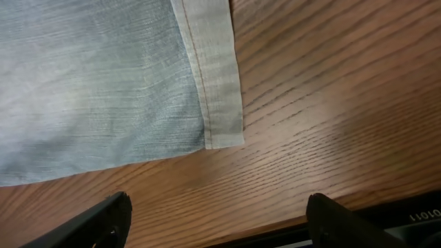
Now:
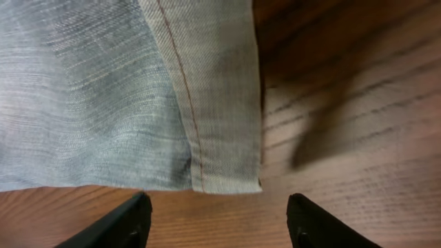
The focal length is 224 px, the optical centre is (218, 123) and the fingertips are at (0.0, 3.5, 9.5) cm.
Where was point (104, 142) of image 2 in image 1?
[146, 126]
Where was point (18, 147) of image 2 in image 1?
[85, 135]
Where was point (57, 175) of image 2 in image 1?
[108, 155]
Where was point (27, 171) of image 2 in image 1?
[83, 156]
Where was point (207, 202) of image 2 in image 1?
[207, 171]
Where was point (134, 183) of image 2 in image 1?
[163, 154]
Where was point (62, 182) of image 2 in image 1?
[107, 163]
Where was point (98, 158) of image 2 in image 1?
[137, 140]
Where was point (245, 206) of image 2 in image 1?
[232, 170]
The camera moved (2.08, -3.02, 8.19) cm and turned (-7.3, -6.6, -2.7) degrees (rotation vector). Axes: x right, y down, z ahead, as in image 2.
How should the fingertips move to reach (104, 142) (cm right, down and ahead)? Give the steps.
Same point in image 1: (146, 126)
Lens distortion: small
Corrected for the turn = (146, 126) rotated by (7.3, 6.6, 2.7) degrees = (174, 95)
Parallax in x = 174 − 104 = 70 px
Pixels from centre = 174 − 218 = -44 px
Depth = (focal length × move right − pixels from centre × move ahead) ÷ parallax = (224 × 2.08 − (-44) × 8.19) ÷ 70 = (465.92 − (-360.36)) ÷ 70 = 826.28 ÷ 70 = 11.8 cm
Right of the camera = (x − centre x) × depth ÷ focal length = (104 − 218) × 11.8 ÷ 224 = -6.0 cm
Down from the camera = (y − centre y) × depth ÷ focal length = (142 − 123) × 11.8 ÷ 224 = 1.0 cm
From the fingertips = (right, down, depth) − fingertips = (-6.0, 1.0, 11.8) − (0.0, 3.5, 9.5) = (-6.0, -2.5, 2.3) cm
Between the fingers? no
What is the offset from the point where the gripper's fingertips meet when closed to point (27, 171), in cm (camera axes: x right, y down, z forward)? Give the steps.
Same point in image 1: (83, 156)
Lens distortion: small
Corrected for the turn = (83, 156) rotated by (7.3, 6.6, 2.7) degrees = (116, 121)
Parallax in x = 116 − 27 = 89 px
Pixels from centre = 116 − 218 = -102 px
Depth = (focal length × move right − pixels from centre × move ahead) ÷ parallax = (224 × 2.08 − (-102) × 8.19) ÷ 89 = (465.92 − (-835.38)) ÷ 89 = 1301.3 ÷ 89 = 14.6 cm
Right of the camera ≈ -12.6 cm
Down from the camera ≈ 3.2 cm
From the fingertips = (right, down, depth) − fingertips = (-12.6, 3.2, 14.6) − (0.0, 3.5, 9.5) = (-12.6, -0.3, 5.1) cm
Between the fingers? no
